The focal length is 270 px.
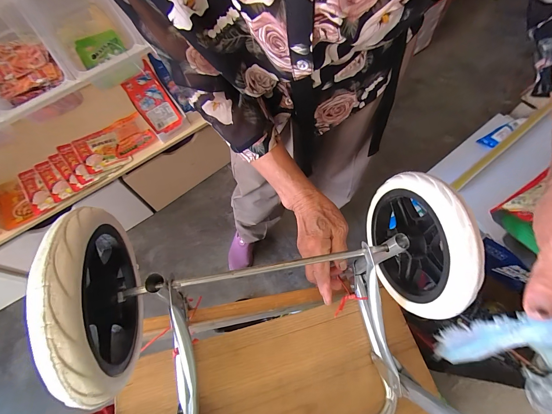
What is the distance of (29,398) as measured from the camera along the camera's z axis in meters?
0.911

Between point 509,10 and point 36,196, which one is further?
point 509,10

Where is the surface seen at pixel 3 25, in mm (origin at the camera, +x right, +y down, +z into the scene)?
(-1445, -964, 1435)

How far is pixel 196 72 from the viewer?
307 millimetres

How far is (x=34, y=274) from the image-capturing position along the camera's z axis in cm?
15.9

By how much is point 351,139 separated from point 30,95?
828mm

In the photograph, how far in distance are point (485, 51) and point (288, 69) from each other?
6.737 ft

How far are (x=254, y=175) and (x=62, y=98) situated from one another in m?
0.584

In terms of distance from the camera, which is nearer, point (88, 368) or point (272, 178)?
point (88, 368)

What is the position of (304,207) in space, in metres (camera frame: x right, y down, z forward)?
(0.039, 0.001, 0.362)

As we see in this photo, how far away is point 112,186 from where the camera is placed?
3.069 feet

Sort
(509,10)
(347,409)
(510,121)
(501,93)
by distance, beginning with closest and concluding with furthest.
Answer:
(347,409) → (510,121) → (501,93) → (509,10)

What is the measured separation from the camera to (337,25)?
0.751 feet

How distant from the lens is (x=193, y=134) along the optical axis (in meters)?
1.039

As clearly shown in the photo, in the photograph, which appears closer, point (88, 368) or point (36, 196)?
point (88, 368)

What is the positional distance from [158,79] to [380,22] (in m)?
0.917

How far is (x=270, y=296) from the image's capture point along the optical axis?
0.369m

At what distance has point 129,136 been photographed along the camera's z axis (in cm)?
96.2

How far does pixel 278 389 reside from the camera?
12.01 inches

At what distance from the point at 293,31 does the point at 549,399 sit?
308 mm

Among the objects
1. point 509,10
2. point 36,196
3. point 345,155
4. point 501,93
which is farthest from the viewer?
point 509,10

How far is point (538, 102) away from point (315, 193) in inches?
58.28

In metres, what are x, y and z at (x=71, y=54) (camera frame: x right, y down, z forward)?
(-0.597, -0.446, 0.792)
